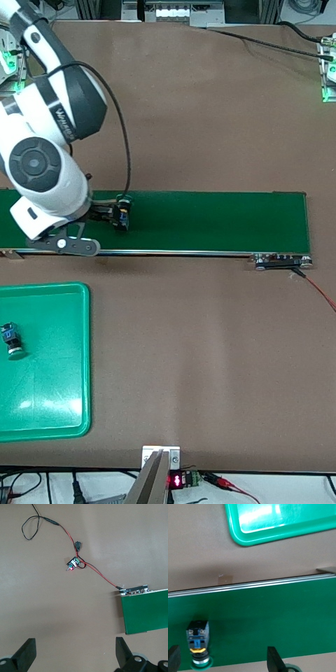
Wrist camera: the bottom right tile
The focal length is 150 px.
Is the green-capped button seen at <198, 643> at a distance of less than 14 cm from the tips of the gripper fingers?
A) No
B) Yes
B
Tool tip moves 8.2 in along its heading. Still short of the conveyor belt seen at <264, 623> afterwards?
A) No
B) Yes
A
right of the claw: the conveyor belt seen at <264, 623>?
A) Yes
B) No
A
